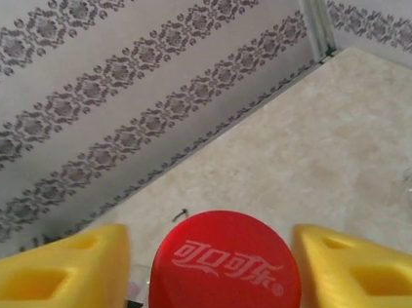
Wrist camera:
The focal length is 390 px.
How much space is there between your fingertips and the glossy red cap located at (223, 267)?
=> Close to 1.5 cm.
